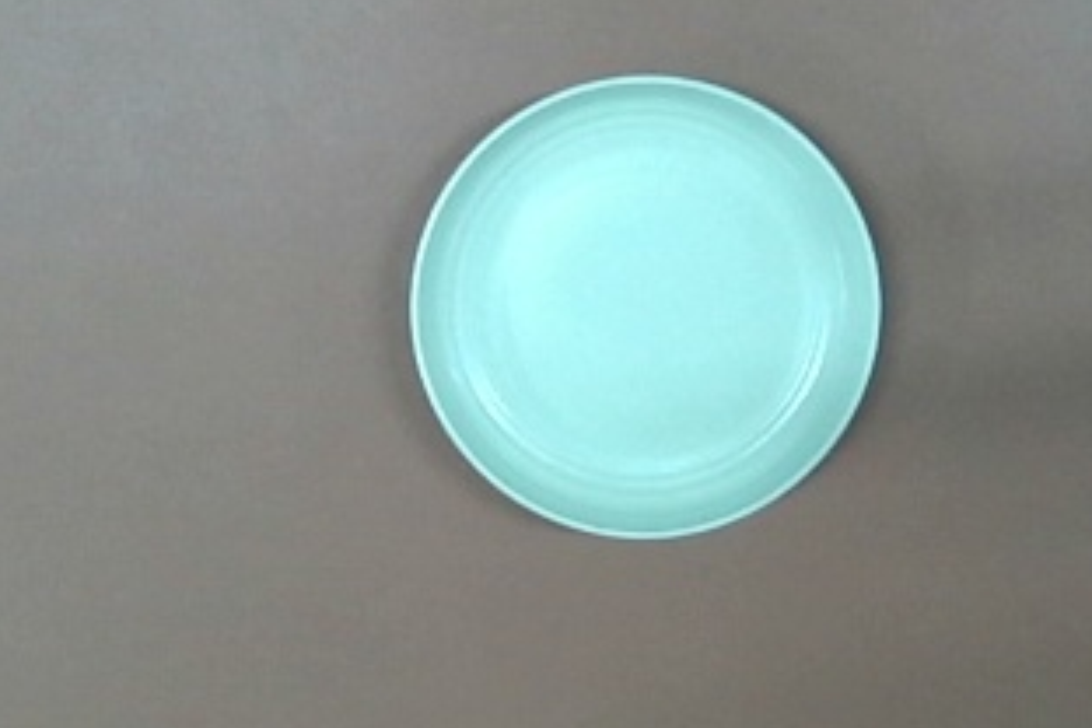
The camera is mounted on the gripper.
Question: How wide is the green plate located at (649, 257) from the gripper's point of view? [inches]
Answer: Looks like 7.8 in.

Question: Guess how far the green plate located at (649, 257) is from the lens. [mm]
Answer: The camera is 596 mm from the green plate located at (649, 257).

